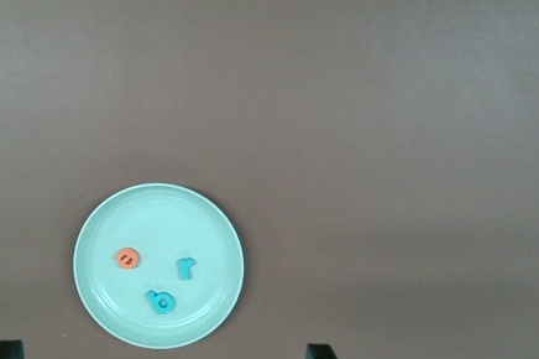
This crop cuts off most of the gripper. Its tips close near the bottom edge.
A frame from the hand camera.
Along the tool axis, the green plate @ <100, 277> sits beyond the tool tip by 0.403 metres.
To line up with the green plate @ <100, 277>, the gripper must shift left.
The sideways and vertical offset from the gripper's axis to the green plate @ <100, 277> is 0.106 metres left and 0.105 metres down.
